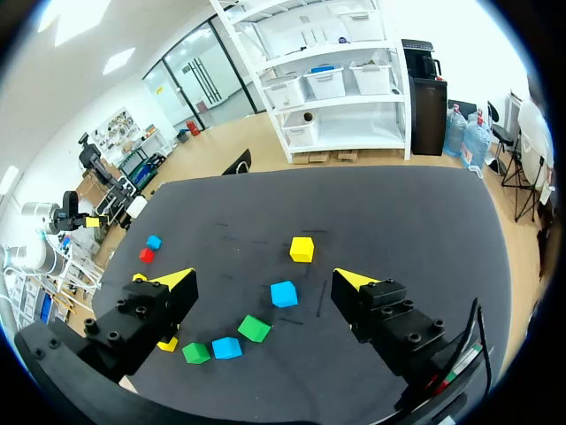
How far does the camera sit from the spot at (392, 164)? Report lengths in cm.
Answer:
Along the camera's viewing axis, the spot at (392, 164) is 130.6 centimetres out.
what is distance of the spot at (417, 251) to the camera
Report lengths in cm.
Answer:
The distance between the lens and the spot at (417, 251) is 21.8 centimetres.
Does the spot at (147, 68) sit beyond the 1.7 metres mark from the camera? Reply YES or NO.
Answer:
YES.
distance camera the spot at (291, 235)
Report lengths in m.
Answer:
The camera is separated from the spot at (291, 235) by 0.338 metres.
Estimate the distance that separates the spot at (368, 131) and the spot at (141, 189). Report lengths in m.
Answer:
The 3D distance between the spot at (368, 131) and the spot at (141, 189) comes to 4.157 metres.
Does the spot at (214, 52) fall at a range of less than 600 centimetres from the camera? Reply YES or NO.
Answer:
YES.
